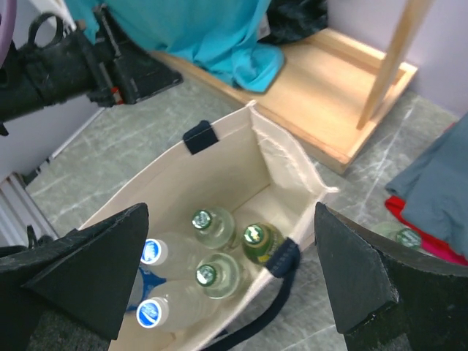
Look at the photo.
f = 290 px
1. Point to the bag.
<227, 168>
